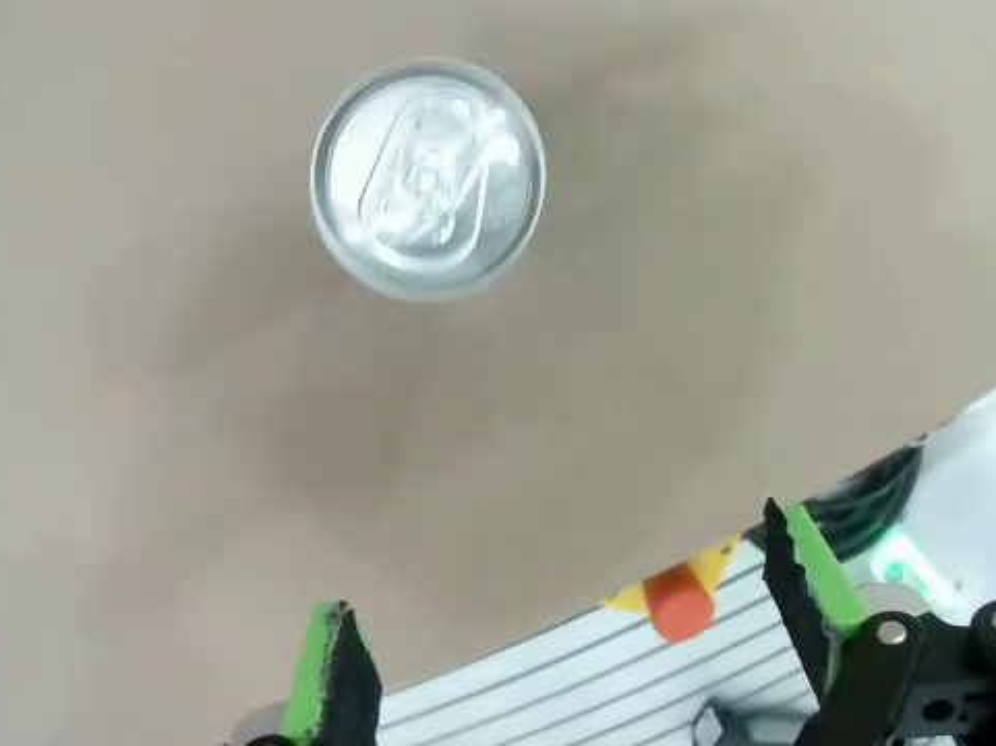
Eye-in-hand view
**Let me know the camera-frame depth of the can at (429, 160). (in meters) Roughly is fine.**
About 0.16 meters from the camera.

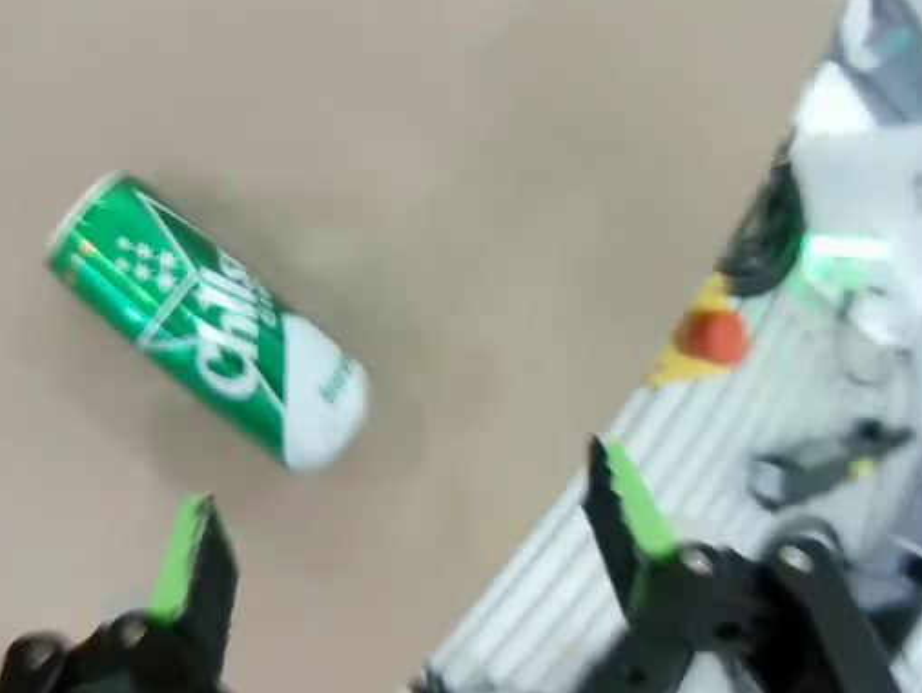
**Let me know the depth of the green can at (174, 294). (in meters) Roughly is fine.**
About 0.23 meters from the camera.

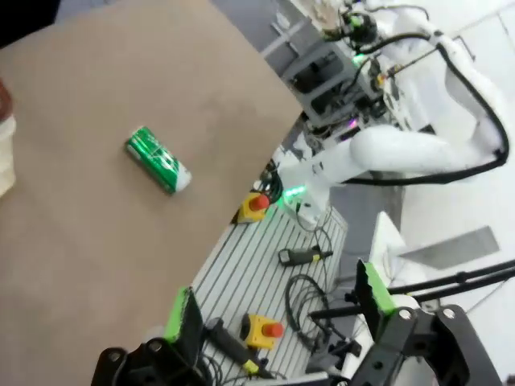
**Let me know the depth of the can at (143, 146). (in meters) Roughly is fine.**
About 0.47 meters from the camera.

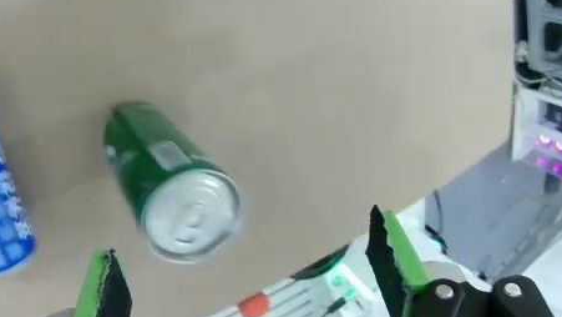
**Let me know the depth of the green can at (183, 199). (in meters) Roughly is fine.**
About 0.21 meters from the camera.

